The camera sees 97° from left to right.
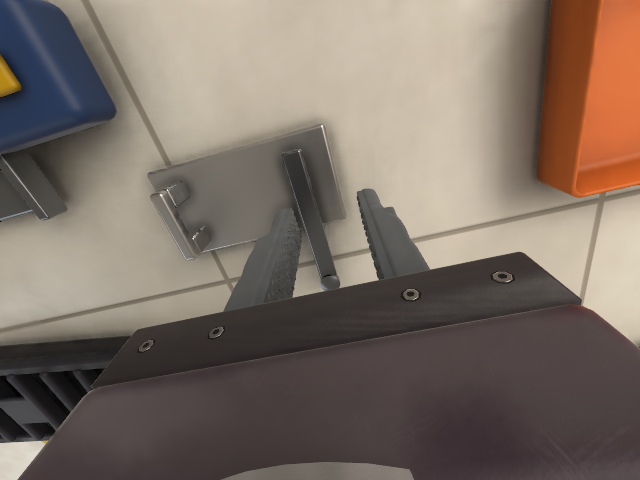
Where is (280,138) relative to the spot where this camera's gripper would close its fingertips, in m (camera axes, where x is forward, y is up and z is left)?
(-0.001, 0.051, 0.031)

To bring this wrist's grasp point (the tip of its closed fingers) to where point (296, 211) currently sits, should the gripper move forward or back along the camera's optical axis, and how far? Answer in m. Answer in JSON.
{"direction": "forward", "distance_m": 0.023}

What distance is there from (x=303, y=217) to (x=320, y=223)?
0.013m

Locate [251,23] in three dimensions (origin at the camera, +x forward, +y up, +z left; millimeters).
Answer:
(164, 125, 40)

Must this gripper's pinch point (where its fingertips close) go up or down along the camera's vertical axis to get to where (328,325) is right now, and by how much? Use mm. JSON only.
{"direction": "down", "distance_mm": 35}

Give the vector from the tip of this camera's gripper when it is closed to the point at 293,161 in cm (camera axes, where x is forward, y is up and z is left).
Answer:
(-0.4, 3.5, 2.2)

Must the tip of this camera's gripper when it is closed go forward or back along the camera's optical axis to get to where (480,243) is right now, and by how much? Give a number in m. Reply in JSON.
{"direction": "forward", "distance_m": 0.043}

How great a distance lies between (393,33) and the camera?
0.165 metres

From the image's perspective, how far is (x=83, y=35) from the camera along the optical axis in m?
0.168

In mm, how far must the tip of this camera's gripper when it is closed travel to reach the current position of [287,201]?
37

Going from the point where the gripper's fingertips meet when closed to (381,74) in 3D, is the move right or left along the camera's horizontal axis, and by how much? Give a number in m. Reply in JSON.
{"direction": "right", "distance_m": 0.033}

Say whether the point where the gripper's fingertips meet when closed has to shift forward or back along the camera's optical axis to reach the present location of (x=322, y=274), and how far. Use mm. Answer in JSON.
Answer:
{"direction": "forward", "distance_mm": 36}

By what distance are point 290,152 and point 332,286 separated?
0.105 meters

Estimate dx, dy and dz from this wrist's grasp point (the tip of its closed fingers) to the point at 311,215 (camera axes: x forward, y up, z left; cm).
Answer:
(1.3, 0.2, 1.1)

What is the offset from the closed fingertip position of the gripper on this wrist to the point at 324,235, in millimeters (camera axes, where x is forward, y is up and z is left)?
(21, -12, 2)

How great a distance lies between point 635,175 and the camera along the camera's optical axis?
0.569 feet

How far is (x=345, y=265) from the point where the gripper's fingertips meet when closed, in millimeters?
68

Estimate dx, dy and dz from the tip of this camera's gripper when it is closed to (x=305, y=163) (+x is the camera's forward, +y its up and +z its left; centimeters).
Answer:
(0.6, 3.6, 1.5)

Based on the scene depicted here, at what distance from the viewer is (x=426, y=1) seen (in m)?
0.158
